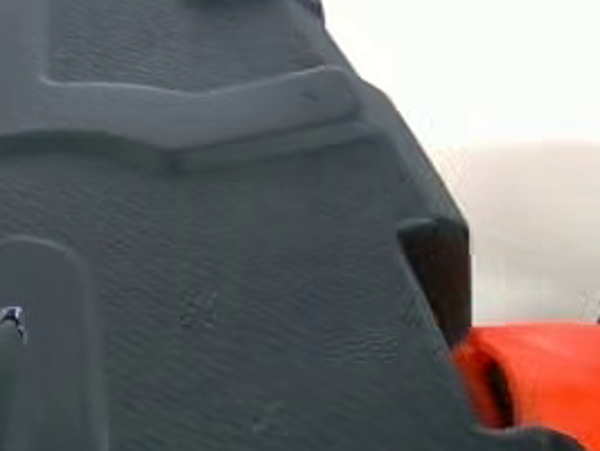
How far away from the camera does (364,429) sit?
106 mm

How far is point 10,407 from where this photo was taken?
10.5 centimetres

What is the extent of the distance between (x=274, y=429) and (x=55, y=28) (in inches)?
4.07

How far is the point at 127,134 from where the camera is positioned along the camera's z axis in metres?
0.145

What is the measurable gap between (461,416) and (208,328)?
0.035 meters

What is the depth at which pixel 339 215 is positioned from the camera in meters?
0.132

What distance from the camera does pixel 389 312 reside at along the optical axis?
0.119m

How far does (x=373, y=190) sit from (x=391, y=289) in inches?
0.79

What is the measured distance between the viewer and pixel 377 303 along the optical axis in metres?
0.120

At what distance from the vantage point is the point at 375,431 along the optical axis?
4.15 inches

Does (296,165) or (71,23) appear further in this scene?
(71,23)

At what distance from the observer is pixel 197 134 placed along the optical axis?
0.145 metres

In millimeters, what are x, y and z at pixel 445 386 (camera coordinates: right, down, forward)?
(18, 20, 110)

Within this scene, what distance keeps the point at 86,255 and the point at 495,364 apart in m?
0.069

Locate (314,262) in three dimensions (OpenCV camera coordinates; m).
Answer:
(0.002, 0.005, 0.126)

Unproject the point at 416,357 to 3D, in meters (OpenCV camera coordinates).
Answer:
(0.015, 0.017, 0.113)

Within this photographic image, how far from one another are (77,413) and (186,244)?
0.104 feet

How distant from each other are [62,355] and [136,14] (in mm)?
87

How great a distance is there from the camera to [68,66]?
164mm
